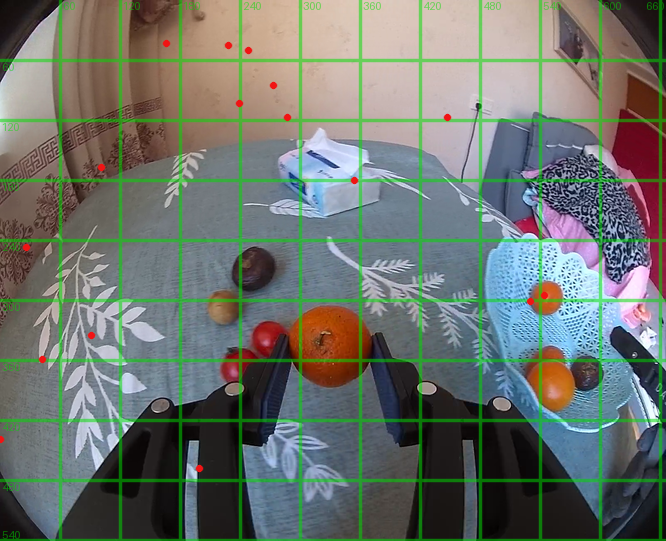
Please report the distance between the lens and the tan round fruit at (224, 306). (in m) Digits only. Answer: 0.186
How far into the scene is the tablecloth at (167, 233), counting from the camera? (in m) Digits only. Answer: 0.270
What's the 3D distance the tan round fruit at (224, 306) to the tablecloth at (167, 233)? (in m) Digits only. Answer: 0.167
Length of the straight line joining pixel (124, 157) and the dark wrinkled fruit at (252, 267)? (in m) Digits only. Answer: 0.680
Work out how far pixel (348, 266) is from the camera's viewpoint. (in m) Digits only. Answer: 0.251
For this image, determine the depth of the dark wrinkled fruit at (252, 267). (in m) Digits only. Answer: 0.215
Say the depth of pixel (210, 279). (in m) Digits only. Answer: 0.228
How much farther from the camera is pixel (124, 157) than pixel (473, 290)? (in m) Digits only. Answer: 0.256
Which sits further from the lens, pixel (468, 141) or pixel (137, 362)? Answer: pixel (468, 141)
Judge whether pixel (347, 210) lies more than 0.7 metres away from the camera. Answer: No
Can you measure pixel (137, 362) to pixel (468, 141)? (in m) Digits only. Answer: 1.585
